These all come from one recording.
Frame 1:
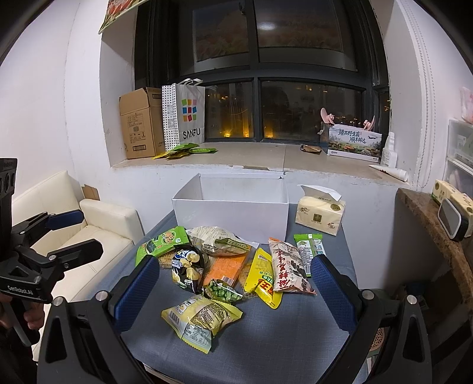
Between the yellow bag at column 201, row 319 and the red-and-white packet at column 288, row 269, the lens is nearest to the yellow bag.
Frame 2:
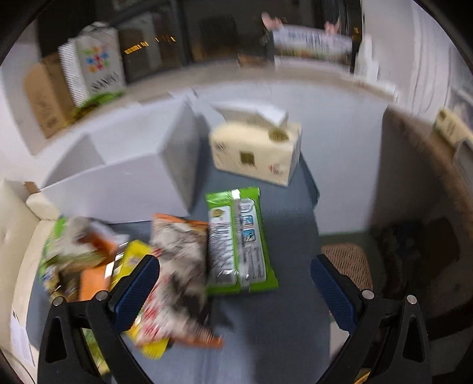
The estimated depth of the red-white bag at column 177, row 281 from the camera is 15.8 centimeters.
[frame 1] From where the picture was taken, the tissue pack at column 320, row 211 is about 45.2 centimeters away.
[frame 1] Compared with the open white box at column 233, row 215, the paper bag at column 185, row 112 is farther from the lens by 50.2 centimeters.
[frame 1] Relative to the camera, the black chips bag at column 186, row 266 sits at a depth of 31.9 centimeters.
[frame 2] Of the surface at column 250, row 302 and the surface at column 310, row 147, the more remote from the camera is the surface at column 310, row 147.
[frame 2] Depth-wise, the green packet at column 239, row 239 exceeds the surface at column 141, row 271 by 12.6 centimeters.
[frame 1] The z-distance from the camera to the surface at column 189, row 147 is 83.6 centimeters.
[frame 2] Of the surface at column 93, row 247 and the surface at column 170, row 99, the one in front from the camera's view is the surface at column 93, row 247.
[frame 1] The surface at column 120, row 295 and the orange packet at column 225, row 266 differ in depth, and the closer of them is the surface at column 120, row 295.
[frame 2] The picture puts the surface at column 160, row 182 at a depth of 20.4 centimeters.
